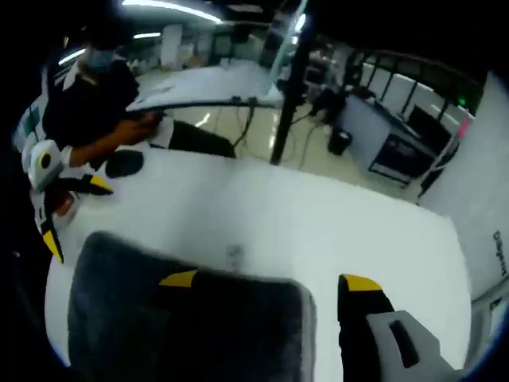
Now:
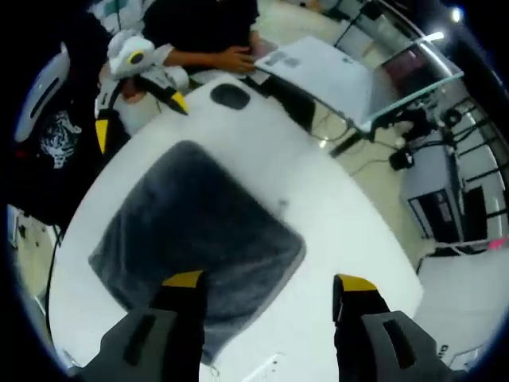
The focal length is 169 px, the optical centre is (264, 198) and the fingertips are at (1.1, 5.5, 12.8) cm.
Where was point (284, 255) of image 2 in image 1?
[285, 321]
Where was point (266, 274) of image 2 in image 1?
[279, 357]
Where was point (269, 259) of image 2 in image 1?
[267, 340]
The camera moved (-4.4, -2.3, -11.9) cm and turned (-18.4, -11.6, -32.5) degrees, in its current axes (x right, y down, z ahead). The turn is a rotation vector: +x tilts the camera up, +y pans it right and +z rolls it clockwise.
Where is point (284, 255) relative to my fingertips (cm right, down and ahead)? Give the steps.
In image 1: (285, 321)
Lens distortion: too large to triangulate
Depth by eye ≈ 31.2 cm
Right of the camera ≈ 3.7 cm
Down from the camera ≈ 11.1 cm
From the fingertips = (right, down, depth) - fingertips = (3.7, 11.1, 31.2) - (1.1, 5.5, 12.8) = (2.6, 5.6, 18.4) cm
Would closing now pinch that exact spot? no
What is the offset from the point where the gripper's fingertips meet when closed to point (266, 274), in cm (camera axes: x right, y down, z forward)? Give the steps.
In image 1: (279, 357)
Lens distortion: too large to triangulate
Depth by eye ≈ 29.6 cm
Right of the camera ≈ 0.4 cm
Down from the camera ≈ 14.3 cm
From the fingertips = (right, down, depth) - fingertips = (0.4, 14.3, 29.6) - (1.1, 5.5, 12.8) = (-0.7, 8.8, 16.8) cm
Would closing now pinch that exact spot? no
